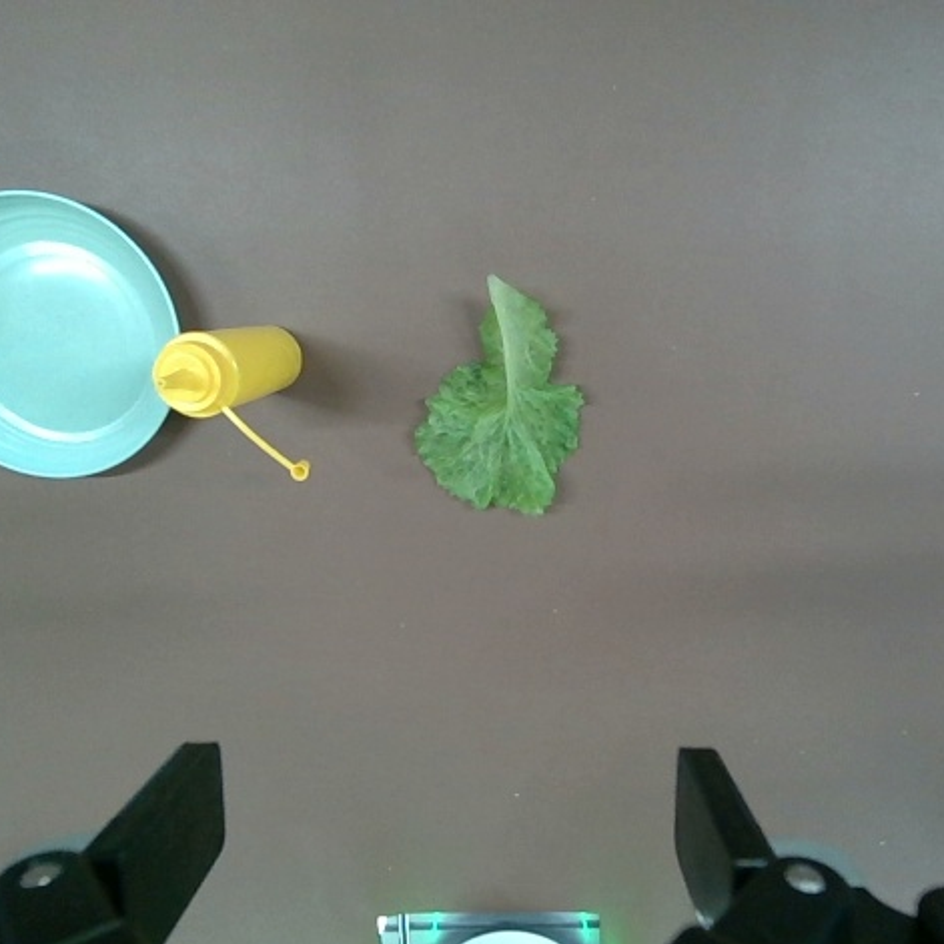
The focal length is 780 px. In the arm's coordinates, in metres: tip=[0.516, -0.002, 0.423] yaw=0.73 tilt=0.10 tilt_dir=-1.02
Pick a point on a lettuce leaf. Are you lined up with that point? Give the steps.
Lettuce leaf: at (504, 417)
Where the gripper would land: (497, 445)
Gap right in the image ≈ 0.005 m
Gap up in the image ≈ 0.021 m
Image right, in the arm's axes = (cos(yaw), sin(yaw)) = (cos(0.73), sin(0.73)) = (0.745, 0.667)
Image up, in the arm's axes = (-sin(yaw), cos(yaw)) = (-0.667, 0.745)
Move = gap right × image right + gap up × image up = 0.005 × (0.745, 0.667) + 0.021 × (-0.667, 0.745) = (-0.010, 0.019) m
Goal = tip + move = (0.516, -0.002) + (-0.010, 0.019) = (0.506, 0.017) m
Length of the move = √((-0.010)² + 0.019²) = 0.021 m
Lined up (within 0.02 m)? 0.021 ≥ 0.02, so no
